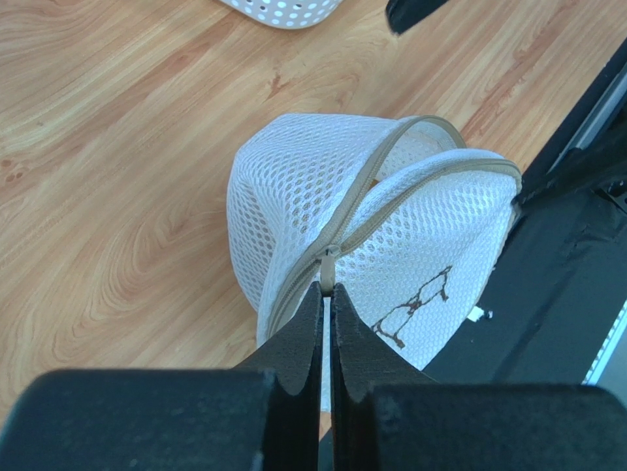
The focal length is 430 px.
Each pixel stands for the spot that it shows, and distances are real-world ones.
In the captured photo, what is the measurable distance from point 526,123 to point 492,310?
0.598 feet

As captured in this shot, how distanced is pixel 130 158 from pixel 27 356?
0.467 feet

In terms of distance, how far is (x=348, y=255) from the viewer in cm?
16.2

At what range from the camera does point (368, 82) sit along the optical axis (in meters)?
0.360

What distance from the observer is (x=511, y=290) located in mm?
344

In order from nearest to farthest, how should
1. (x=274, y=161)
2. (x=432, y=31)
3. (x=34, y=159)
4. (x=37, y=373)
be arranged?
(x=274, y=161) < (x=37, y=373) < (x=34, y=159) < (x=432, y=31)

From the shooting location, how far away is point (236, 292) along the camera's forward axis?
299 millimetres

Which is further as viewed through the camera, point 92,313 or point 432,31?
point 432,31

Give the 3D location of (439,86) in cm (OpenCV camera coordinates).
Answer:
(11.3, -13.3, 37.6)

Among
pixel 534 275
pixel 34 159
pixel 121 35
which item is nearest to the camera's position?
pixel 34 159

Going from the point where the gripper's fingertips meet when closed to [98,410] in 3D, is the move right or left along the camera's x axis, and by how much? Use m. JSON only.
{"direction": "left", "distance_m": 0.021}

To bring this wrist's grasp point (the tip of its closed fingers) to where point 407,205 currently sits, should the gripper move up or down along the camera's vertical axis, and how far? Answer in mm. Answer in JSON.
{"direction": "up", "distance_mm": 32}

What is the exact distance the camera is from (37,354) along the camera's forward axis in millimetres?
265

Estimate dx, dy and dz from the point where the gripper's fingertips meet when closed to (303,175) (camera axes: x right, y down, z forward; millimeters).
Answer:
(-9, -46, 31)

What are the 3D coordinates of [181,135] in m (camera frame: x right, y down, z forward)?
(-0.096, -0.074, 0.315)

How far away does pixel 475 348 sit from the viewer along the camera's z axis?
1.068ft

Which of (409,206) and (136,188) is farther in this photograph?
(136,188)

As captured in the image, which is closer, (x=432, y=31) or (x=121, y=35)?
(x=121, y=35)

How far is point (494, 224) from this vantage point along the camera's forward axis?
0.214 meters

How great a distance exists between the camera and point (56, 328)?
270mm

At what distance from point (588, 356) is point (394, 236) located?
10.97 inches

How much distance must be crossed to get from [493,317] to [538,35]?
291mm

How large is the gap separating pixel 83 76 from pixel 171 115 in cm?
6.6

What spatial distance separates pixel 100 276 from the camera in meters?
0.282

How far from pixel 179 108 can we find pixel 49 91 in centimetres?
8.7

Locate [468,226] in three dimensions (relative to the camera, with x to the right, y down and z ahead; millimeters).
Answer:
(74, -4, 198)

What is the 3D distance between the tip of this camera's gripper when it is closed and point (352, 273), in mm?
21
